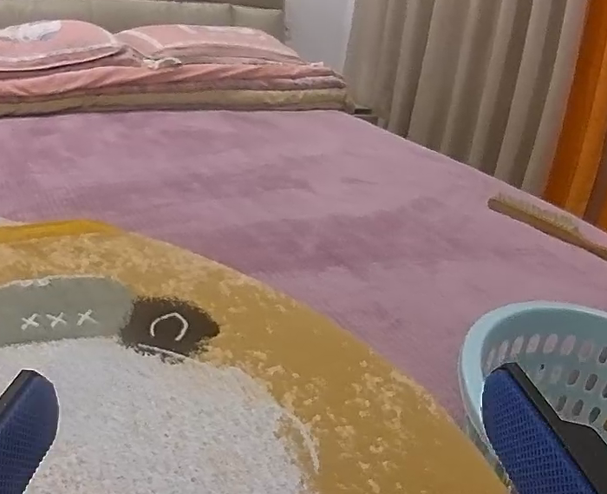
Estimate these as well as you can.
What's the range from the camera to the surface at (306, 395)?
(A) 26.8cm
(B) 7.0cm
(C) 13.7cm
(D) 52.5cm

A

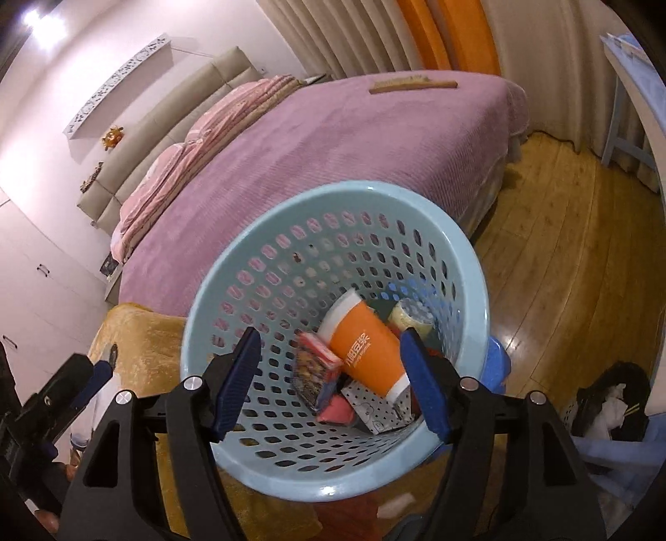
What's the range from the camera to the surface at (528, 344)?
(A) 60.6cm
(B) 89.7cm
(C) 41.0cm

A

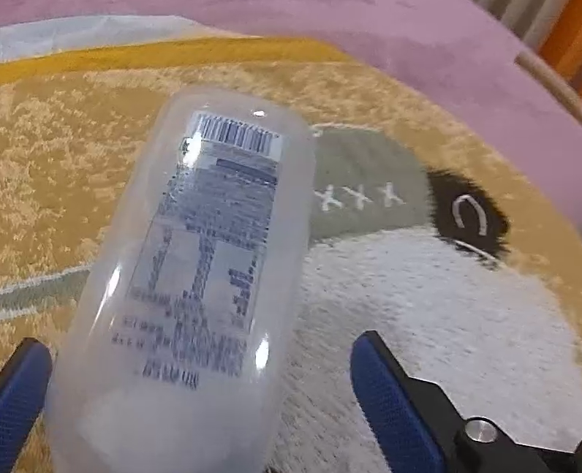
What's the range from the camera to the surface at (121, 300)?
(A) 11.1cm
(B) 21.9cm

A

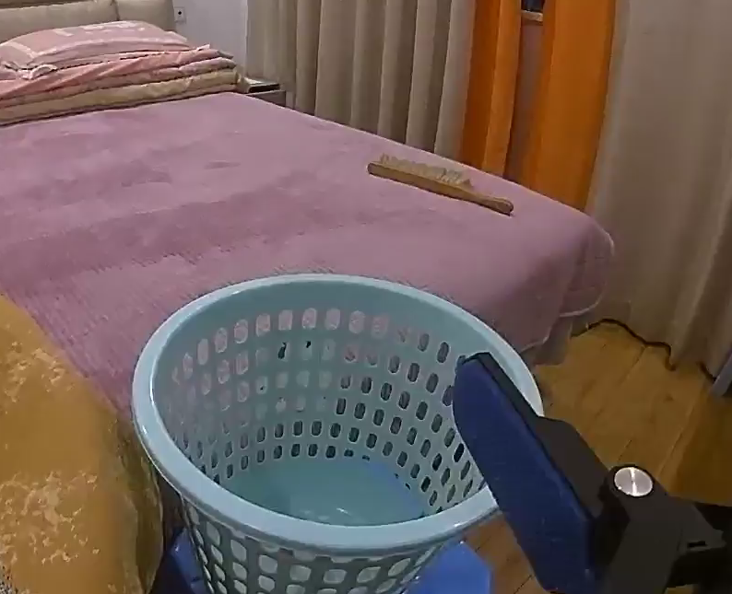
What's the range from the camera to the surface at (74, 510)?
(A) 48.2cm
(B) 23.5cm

B

